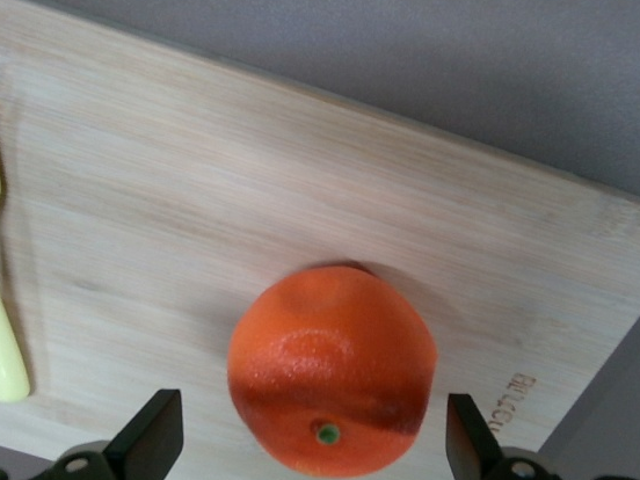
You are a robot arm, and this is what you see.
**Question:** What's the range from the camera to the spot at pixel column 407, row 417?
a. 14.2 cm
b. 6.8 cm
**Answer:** a.

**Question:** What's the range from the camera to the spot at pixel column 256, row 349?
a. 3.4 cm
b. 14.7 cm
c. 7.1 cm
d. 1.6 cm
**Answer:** b.

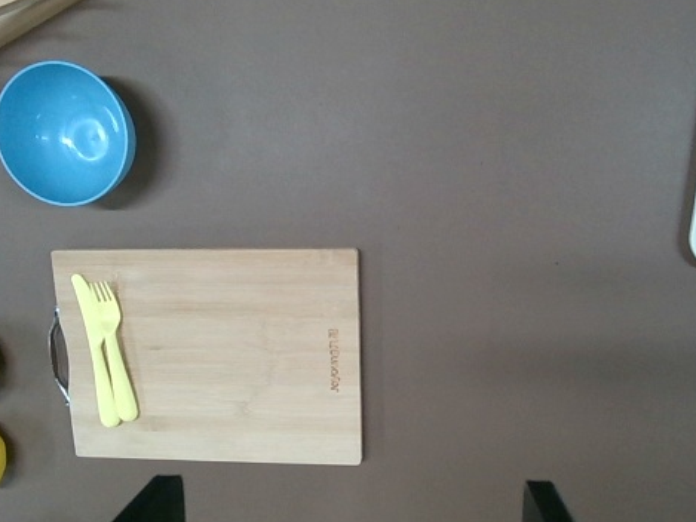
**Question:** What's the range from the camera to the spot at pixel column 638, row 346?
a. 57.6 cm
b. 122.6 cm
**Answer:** a.

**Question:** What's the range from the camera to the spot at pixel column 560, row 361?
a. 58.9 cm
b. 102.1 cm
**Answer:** a.

